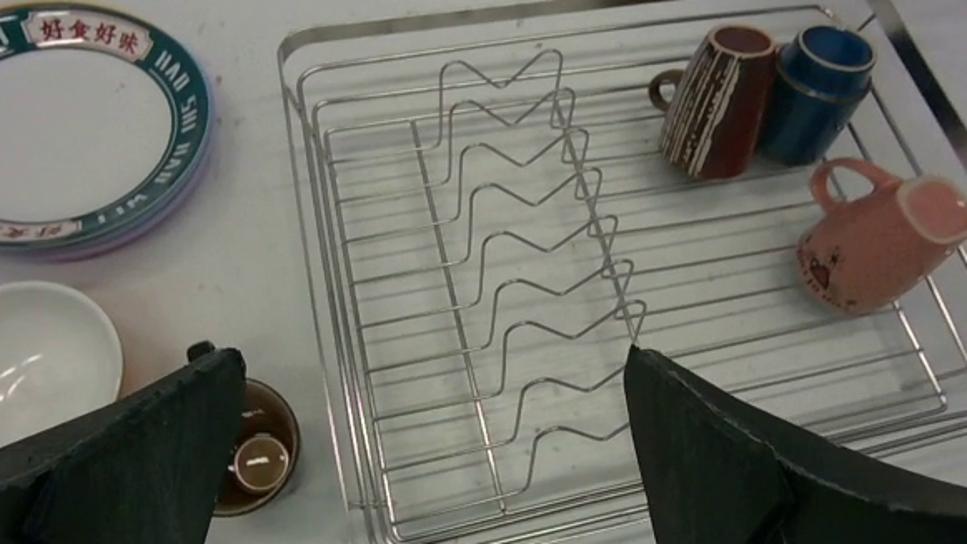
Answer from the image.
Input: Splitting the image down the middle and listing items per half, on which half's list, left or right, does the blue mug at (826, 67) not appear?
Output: left
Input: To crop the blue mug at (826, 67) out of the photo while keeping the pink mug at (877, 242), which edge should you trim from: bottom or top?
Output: top
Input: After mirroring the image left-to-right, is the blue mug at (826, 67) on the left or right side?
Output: left
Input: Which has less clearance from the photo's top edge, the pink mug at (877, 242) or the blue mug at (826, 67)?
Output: the blue mug
